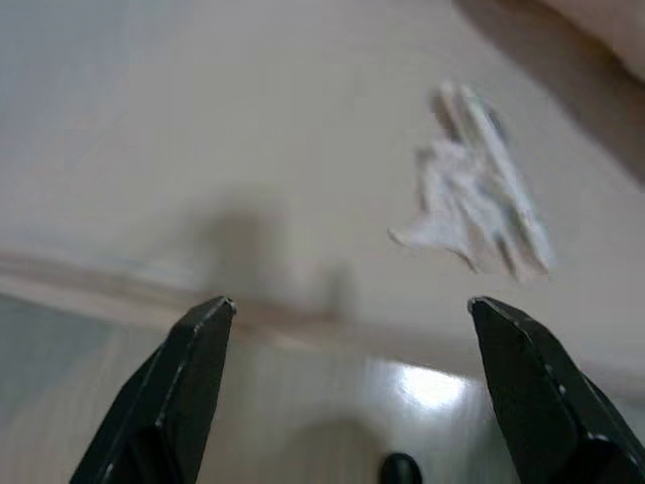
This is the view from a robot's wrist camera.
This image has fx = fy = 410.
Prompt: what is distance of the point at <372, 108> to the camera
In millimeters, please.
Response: around 242 millimeters

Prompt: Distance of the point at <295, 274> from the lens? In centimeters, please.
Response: around 24.2 centimeters

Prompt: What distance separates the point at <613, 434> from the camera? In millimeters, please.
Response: around 64 millimeters

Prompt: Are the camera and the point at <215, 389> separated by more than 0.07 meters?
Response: yes

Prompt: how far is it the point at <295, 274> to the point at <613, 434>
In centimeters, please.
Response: around 18.9 centimeters

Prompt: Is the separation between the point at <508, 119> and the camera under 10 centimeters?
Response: no

